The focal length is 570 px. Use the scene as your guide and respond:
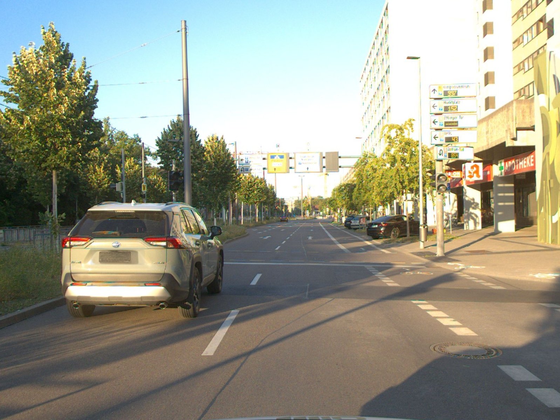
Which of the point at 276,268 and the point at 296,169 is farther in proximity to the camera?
the point at 296,169

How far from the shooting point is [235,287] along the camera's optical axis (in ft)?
38.9

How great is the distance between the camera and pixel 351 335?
23.0 feet

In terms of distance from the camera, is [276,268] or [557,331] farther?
[276,268]

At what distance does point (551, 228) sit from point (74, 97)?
66.8ft

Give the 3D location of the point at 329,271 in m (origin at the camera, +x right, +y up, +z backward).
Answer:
(1.38, -1.63, -15.64)

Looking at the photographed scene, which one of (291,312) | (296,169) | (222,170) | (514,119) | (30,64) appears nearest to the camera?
(291,312)

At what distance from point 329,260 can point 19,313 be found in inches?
505

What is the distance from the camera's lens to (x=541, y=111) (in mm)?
25515

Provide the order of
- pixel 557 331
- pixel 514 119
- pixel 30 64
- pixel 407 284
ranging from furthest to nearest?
1. pixel 514 119
2. pixel 30 64
3. pixel 407 284
4. pixel 557 331

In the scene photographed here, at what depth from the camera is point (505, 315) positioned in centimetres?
833

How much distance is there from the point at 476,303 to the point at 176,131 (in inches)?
1010

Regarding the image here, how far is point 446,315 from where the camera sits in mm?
8395

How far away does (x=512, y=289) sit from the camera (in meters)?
11.6

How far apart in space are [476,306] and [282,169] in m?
47.0

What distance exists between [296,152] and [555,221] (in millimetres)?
33775

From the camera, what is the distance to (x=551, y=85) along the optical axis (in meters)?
24.4

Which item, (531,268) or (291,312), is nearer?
(291,312)

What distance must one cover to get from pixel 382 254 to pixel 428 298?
523 inches

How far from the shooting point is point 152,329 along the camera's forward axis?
24.6 feet

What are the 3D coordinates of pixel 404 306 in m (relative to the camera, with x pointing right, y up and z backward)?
(2.05, -1.51, -9.29)

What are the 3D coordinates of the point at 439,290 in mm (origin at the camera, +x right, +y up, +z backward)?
(3222, -1556, -11385)

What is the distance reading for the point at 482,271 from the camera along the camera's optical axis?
15833 millimetres
